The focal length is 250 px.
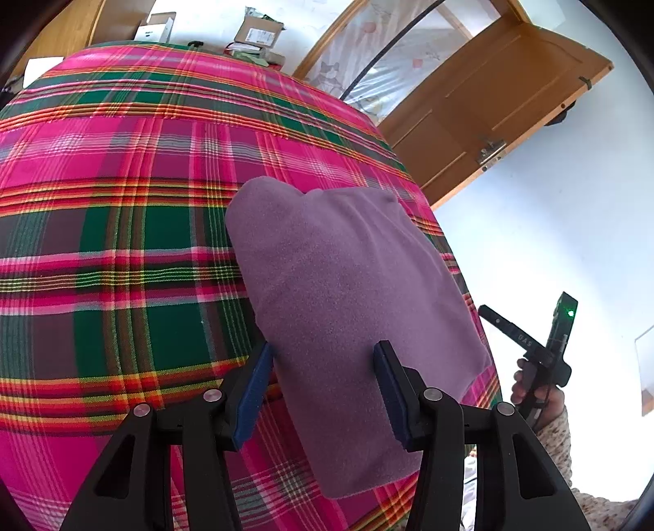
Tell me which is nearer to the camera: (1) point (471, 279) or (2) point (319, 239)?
(2) point (319, 239)

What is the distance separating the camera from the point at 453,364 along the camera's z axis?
0.20 metres

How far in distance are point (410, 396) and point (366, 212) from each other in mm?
166

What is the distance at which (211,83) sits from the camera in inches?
10.09

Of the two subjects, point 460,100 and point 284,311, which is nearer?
point 284,311

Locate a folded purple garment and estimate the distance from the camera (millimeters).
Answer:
[348,294], 133 millimeters

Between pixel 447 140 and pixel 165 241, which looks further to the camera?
pixel 447 140

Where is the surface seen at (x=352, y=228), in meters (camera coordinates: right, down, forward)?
(0.018, -0.037, 0.177)

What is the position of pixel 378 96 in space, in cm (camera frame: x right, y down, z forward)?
(38.7, -137.7, 148.3)

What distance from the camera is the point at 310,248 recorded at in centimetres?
13.5

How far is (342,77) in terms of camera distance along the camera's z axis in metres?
1.31

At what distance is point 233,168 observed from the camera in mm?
205

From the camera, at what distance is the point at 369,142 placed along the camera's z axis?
45.4 cm

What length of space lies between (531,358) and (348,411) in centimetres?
32.3

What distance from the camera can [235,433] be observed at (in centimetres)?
6.5

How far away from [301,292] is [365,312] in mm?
36

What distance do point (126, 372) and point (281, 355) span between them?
0.287ft

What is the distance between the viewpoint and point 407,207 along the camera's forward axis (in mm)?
379
